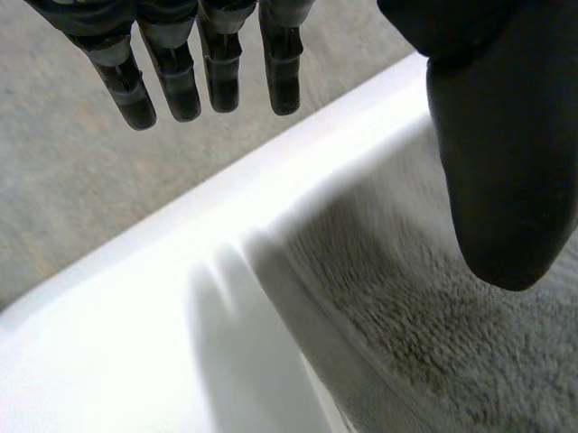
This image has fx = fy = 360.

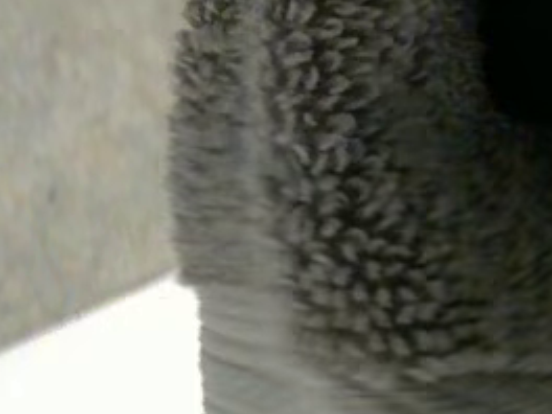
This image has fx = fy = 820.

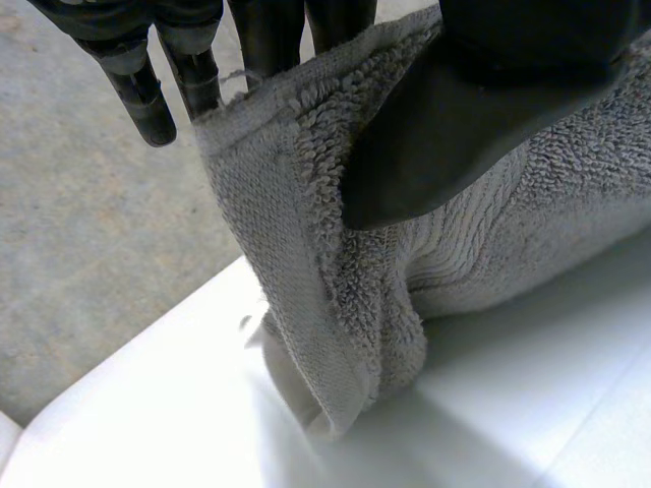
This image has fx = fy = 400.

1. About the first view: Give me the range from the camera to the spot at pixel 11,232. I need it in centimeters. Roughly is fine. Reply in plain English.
The spot at pixel 11,232 appears at a camera distance of 47 cm.
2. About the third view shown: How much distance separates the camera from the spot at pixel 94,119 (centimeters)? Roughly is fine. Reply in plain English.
Along the camera's viewing axis, the spot at pixel 94,119 is 54 cm out.
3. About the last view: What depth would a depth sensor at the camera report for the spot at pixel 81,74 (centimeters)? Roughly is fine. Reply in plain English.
The camera sees the spot at pixel 81,74 at a depth of 52 cm.
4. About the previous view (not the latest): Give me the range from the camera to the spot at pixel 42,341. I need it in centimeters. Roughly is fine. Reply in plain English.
The camera is separated from the spot at pixel 42,341 by 70 cm.
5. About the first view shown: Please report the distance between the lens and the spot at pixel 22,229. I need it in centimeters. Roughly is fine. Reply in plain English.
Measured from the camera, the spot at pixel 22,229 is 47 cm away.
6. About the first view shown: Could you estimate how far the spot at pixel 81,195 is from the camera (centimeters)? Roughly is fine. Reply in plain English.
The camera is separated from the spot at pixel 81,195 by 49 cm.
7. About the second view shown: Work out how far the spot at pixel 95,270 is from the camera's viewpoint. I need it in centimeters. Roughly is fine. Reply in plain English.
The range from the camera to the spot at pixel 95,270 is 72 cm.
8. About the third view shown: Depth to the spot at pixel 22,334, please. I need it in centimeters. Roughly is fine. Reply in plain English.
From the lens, the spot at pixel 22,334 is about 53 cm away.
